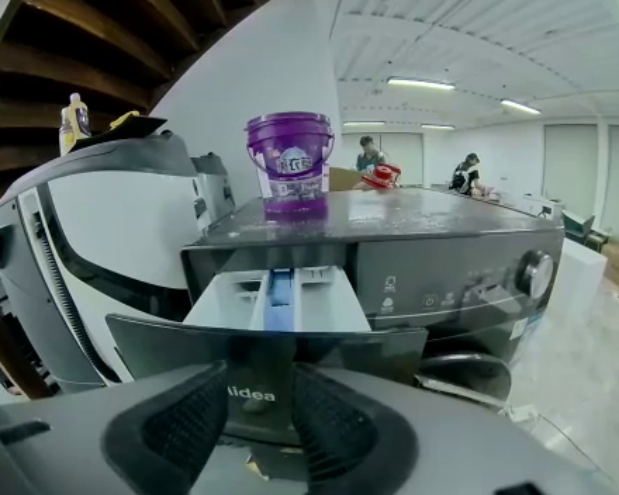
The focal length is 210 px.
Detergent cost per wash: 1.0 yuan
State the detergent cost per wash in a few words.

1.0 yuan per wash

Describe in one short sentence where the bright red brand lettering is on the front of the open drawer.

The brand lettering on the drawer front is pale silver or white, not bright red.

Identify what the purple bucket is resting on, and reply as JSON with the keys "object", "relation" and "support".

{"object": "purple bucket", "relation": "on", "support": "washing machine"}

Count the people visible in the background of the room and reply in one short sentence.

There are two people visible in the background.

56 cm — is the round purple plastic bucket at pixel x=287, y=163 closer than that to the camera? Reply YES or NO.

YES.

Pick the nearer of pixel x=436, y=156 and pixel x=335, y=214.

pixel x=335, y=214

